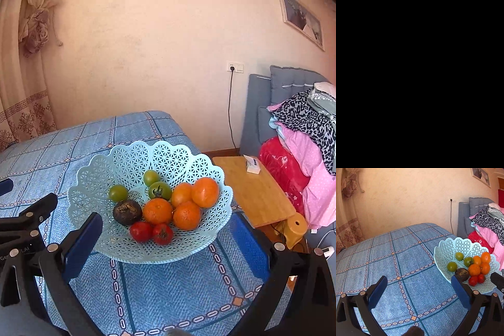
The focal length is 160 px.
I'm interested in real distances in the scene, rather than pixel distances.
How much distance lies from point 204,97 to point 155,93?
1.348 ft

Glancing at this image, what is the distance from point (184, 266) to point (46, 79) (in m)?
1.41

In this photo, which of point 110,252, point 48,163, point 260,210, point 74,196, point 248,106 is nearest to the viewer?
point 110,252

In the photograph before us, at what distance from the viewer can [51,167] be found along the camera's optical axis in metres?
0.34

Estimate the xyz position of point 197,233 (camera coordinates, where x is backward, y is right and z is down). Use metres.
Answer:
(-0.180, 0.036, 0.080)

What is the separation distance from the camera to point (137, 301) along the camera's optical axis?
0.12m

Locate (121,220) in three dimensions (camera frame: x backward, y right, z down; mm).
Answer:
(-194, -60, 68)

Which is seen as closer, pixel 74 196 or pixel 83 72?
pixel 74 196

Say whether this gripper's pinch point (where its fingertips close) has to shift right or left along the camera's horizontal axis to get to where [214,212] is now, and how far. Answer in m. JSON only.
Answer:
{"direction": "right", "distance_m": 0.062}

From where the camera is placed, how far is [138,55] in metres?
0.92

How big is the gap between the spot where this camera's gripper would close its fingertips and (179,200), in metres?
0.09

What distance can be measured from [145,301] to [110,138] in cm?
39.2

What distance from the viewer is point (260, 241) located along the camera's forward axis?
71 millimetres

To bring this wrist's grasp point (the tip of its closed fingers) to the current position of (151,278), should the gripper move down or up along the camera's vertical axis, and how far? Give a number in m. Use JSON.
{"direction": "down", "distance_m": 0.088}

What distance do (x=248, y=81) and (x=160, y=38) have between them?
2.833 feet

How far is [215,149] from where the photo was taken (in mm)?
1548

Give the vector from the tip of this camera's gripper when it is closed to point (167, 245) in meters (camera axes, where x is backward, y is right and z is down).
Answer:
(-0.044, 0.001, 0.055)

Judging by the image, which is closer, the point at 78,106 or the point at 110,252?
the point at 110,252

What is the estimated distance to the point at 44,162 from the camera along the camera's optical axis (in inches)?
13.96

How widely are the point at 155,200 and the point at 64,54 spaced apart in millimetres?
1276

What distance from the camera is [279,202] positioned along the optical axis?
2.422 feet

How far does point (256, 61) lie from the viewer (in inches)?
41.41

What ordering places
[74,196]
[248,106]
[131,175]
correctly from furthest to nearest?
1. [248,106]
2. [131,175]
3. [74,196]

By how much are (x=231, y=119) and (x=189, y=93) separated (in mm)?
493

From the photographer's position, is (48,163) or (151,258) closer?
(151,258)

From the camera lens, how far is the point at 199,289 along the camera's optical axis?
0.14 meters

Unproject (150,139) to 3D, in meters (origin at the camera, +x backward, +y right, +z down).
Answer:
(-0.403, -0.046, -0.074)
